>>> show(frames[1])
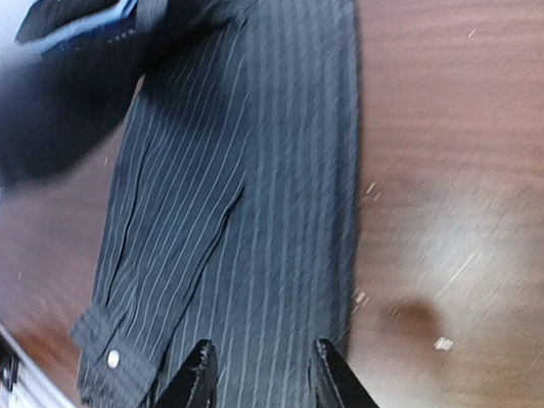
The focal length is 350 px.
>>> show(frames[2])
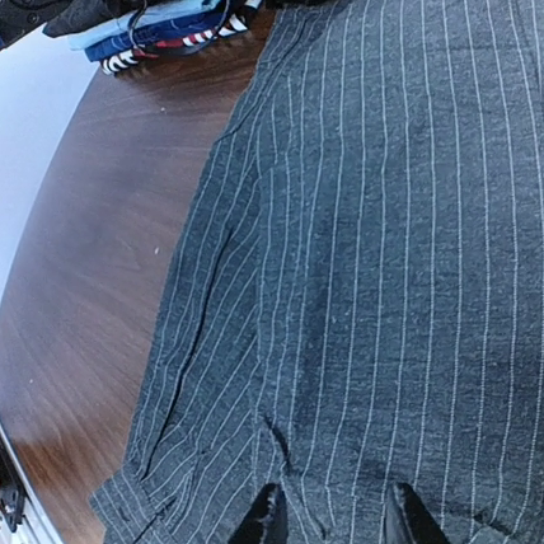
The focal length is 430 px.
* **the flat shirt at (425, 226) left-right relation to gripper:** Right
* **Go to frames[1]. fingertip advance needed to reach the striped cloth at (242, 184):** 178 millimeters
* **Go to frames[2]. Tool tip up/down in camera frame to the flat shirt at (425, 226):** Up
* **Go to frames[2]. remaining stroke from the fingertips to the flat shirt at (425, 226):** 115 millimeters
